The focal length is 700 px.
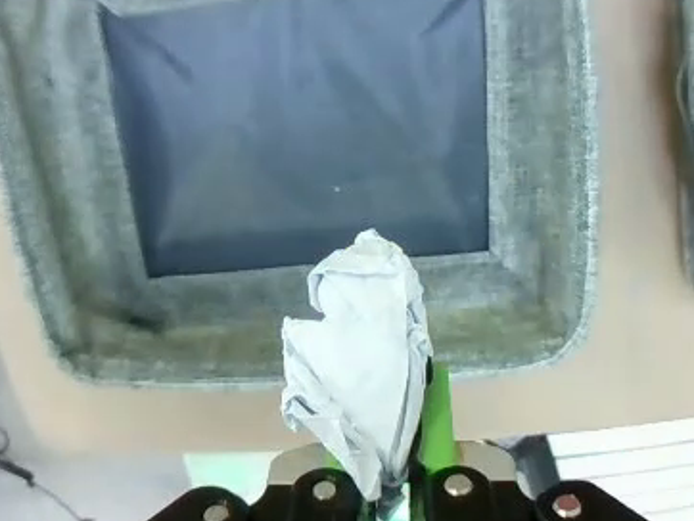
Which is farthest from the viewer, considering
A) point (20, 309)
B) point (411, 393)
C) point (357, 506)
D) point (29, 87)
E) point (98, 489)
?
point (98, 489)

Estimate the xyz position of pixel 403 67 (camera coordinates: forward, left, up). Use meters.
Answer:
(0.354, -0.030, 0.101)

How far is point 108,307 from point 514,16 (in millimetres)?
290

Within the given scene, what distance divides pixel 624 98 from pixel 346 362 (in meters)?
0.290

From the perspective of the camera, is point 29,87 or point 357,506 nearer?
point 357,506

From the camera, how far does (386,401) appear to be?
4.96 inches

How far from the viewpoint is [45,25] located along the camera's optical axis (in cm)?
34.6

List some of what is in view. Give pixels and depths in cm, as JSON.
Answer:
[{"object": "crumpled white paper wad", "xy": [349, 341], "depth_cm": 13.2}]

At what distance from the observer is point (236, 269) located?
0.408m

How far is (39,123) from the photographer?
357mm

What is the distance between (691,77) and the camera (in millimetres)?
304

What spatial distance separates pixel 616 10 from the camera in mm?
335

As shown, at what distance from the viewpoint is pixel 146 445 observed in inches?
18.71

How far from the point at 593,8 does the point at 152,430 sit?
39.2 cm

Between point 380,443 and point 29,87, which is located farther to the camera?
point 29,87

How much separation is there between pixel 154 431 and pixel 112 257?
0.138m

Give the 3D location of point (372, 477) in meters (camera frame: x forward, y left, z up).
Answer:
(0.120, -0.005, -0.039)

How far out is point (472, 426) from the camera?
44.2cm
